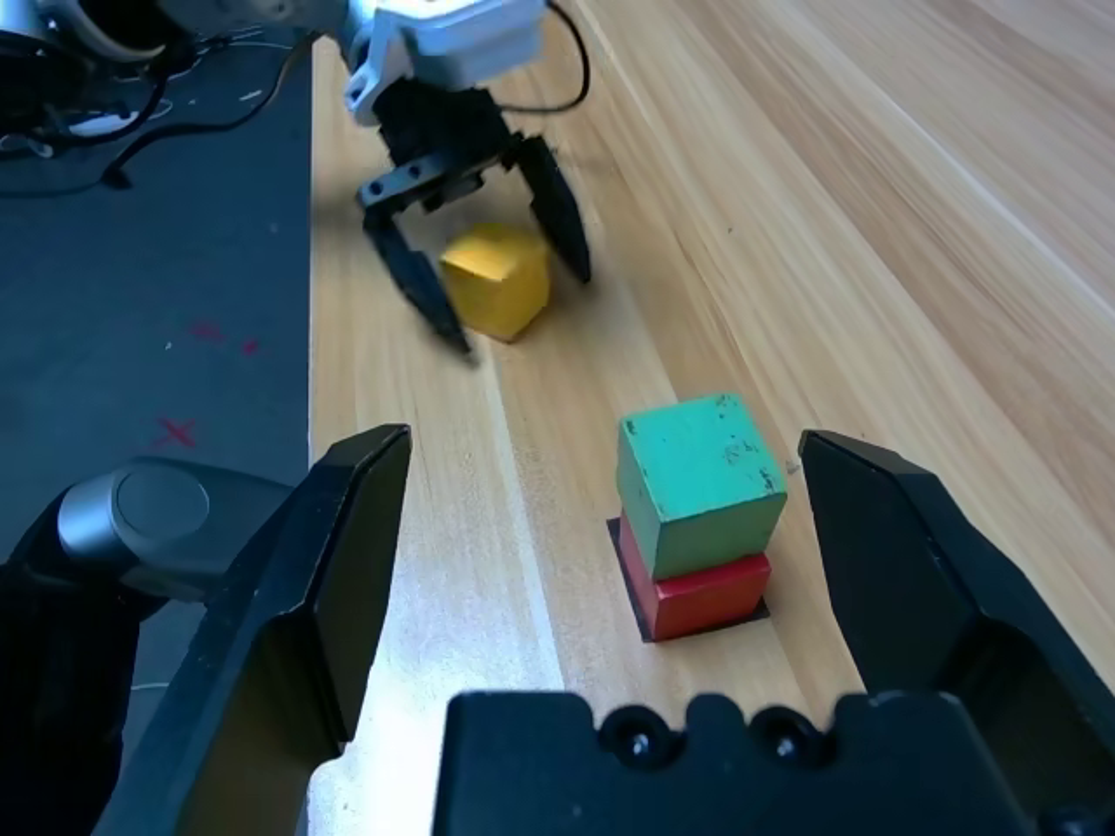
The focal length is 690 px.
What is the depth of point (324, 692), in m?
0.086
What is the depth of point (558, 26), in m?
0.550
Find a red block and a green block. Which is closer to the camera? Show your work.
Red block: at (718, 596), depth ≈ 22.8 cm
Green block: at (699, 478), depth ≈ 19.9 cm
Comparison: 19.9 < 22.8
Closer: green block
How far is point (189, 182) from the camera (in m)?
1.784
